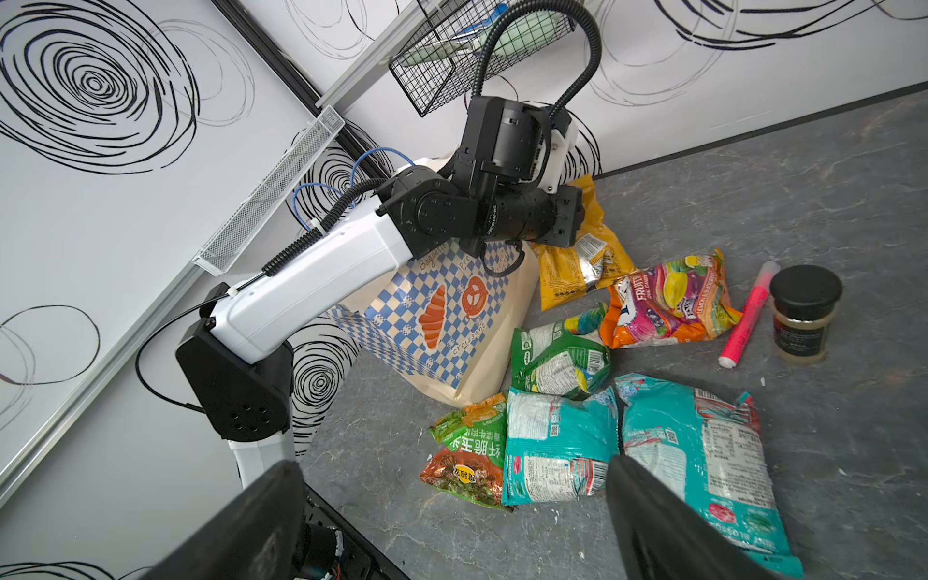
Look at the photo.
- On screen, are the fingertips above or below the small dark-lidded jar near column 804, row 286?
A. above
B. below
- B. below
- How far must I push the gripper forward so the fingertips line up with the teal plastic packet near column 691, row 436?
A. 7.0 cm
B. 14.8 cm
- B. 14.8 cm
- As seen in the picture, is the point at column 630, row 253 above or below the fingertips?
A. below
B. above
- B. above
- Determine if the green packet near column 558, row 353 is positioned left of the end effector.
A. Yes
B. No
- B. No
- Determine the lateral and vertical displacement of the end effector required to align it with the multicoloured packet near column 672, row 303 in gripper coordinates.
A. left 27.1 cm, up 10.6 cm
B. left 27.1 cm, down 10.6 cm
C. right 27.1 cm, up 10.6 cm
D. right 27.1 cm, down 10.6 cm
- D. right 27.1 cm, down 10.6 cm
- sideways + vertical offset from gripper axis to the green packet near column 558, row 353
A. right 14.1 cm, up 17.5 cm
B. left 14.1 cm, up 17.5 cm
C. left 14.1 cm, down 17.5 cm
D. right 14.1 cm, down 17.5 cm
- D. right 14.1 cm, down 17.5 cm
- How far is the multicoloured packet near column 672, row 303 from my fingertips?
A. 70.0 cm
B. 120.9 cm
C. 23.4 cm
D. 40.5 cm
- D. 40.5 cm
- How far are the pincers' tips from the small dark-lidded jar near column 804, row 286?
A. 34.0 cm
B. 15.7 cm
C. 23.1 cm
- A. 34.0 cm
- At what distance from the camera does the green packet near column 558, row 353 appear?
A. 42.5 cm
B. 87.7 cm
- A. 42.5 cm
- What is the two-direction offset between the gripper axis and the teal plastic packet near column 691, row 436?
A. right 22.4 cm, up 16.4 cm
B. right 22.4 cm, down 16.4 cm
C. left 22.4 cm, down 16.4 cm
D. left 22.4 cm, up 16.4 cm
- B. right 22.4 cm, down 16.4 cm
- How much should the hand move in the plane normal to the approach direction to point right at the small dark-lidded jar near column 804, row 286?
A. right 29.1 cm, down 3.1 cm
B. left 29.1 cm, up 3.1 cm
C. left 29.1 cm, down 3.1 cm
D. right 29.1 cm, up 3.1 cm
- A. right 29.1 cm, down 3.1 cm
